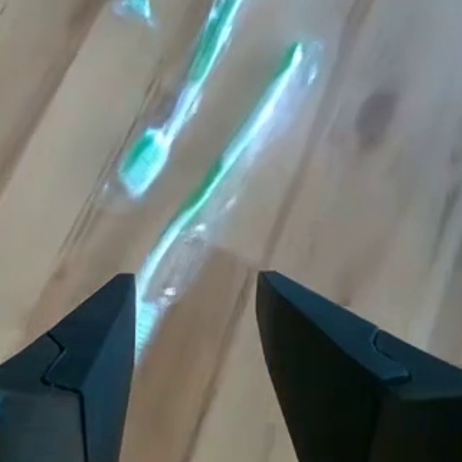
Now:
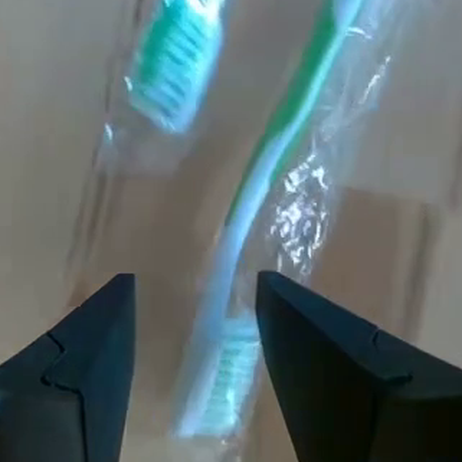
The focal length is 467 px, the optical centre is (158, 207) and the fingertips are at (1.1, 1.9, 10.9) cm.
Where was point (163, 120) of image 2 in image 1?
[131, 188]
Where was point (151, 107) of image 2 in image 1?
[129, 179]
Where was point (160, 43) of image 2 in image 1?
[140, 152]
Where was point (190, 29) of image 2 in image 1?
[154, 150]
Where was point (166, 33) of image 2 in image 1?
[142, 149]
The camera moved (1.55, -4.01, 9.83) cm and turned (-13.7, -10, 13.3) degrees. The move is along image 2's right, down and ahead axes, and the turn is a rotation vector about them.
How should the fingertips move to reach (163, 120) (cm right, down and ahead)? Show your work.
In image 1: (131, 188)
Lens distortion: small
Without the rotation = (131, 188) rotated by (13.7, 10, -13.3) degrees = (196, 71)
Parallax in y = 71 − 120 = -49 px
Pixels from centre = 71 − 207 = -136 px
Depth = (focal length × move down − pixels from centre × move ahead) ÷ parallax = (467 × (-4.01) − (-136) × 9.83) ÷ (-49) = (-1872.67 − (-1336.88)) ÷ (-49) = -535.79 ÷ (-49) = 10.9 cm
Right of the camera = (x − centre x) × depth ÷ focal length = (163 − 158) × 10.9 ÷ 467 = 0.1 cm
Down from the camera = (y − centre y) × depth ÷ focal length = (120 − 207) × 10.9 ÷ 467 = -2.0 cm
Offset = (right, down, depth) − fingertips = (0.1, -2.0, 10.9) − (1.1, 1.9, 10.9) = (-1.0, -3.9, 0.0) cm
Is that point where the fingertips would close? no
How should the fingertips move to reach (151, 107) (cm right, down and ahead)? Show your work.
In image 1: (129, 179)
Lens distortion: small
Without the rotation = (129, 179) rotated by (13.7, 10, -13.3) degrees = (192, 62)
Parallax in y = 62 − 107 = -45 px
Pixels from centre = 62 − 207 = -145 px
Depth = (focal length × move down − pixels from centre × move ahead) ÷ parallax = (467 × (-4.01) − (-145) × 9.83) ÷ (-45) = (-1872.67 − (-1425.35)) ÷ (-45) = -447.32 ÷ (-45) = 9.9 cm
Right of the camera = (x − centre x) × depth ÷ focal length = (151 − 158) × 9.9 ÷ 467 = -0.1 cm
Down from the camera = (y − centre y) × depth ÷ focal length = (107 − 207) × 9.9 ÷ 467 = -2.1 cm
Offset = (right, down, depth) − fingertips = (-0.1, -2.1, 9.9) − (1.1, 1.9, 10.9) = (-1.2, -4.0, -1.0) cm
Is that point where the fingertips would close? no
